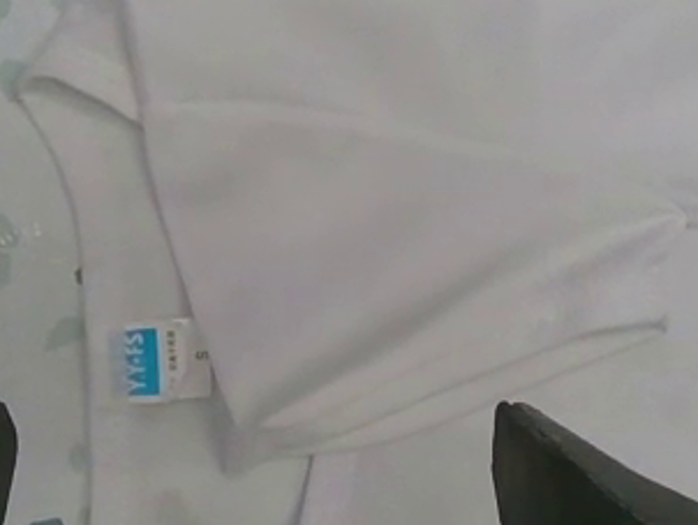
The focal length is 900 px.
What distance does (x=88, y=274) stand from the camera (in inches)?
10.82

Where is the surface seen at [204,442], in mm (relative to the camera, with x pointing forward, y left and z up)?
(278, 45, -56)

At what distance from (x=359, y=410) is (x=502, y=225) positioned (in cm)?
8.2

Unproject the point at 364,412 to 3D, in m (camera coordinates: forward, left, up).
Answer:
(0.294, -0.004, -0.049)

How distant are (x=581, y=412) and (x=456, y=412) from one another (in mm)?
46

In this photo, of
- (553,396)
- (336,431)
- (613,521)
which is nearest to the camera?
(613,521)

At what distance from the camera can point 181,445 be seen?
27.6 cm

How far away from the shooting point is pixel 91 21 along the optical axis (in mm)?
285

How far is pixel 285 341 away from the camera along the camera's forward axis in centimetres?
29.0

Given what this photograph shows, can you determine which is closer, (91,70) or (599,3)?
(91,70)

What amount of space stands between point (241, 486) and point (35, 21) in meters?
0.160

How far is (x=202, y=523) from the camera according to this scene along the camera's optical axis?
0.903 feet

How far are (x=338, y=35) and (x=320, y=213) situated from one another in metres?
0.062

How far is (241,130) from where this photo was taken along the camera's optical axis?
0.294 meters

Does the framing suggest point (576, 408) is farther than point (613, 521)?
Yes

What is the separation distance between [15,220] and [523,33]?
0.188m

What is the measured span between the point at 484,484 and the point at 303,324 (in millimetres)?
81

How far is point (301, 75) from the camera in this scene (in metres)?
0.303

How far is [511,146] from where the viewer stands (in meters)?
0.321

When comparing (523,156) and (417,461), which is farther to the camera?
(523,156)

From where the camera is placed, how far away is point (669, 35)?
34.5cm

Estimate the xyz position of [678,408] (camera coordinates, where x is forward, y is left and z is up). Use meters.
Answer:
(0.327, -0.117, -0.052)

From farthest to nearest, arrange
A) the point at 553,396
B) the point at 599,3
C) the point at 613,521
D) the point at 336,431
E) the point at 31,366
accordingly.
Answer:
the point at 599,3
the point at 553,396
the point at 336,431
the point at 31,366
the point at 613,521
